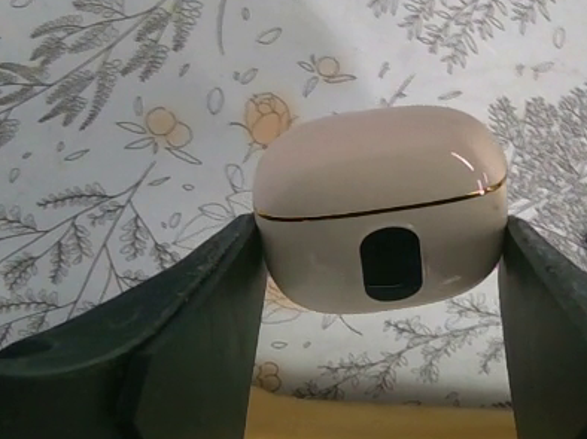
Prompt: the cream-pink case seen at (380,180) broader than 0.9 inches
True or false?
Response: True

